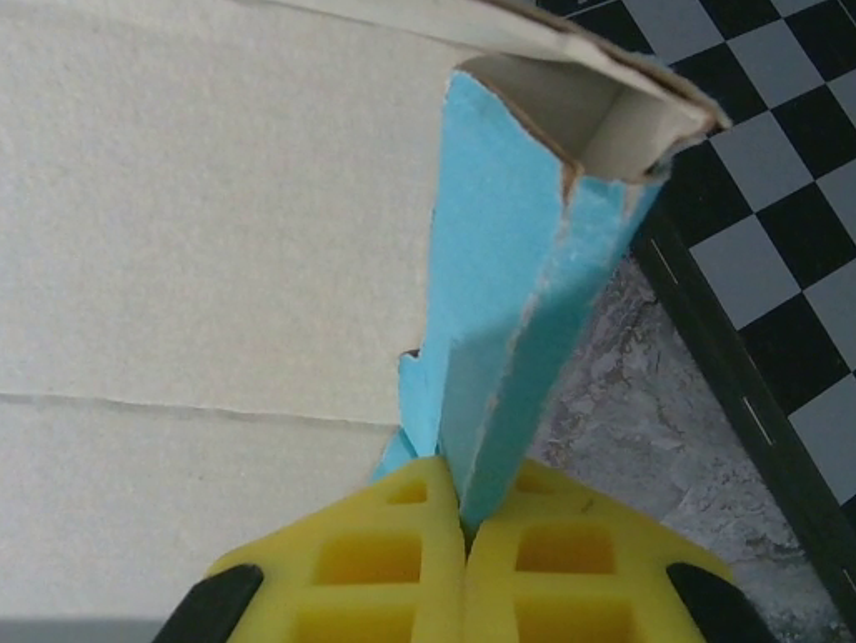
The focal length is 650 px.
Horizontally, the checkerboard seen at 821,264 is offset from the gripper to the right.
Counting only the direction the gripper points, the checkerboard seen at 821,264 is ahead of the jaw tips by 19.0 cm.
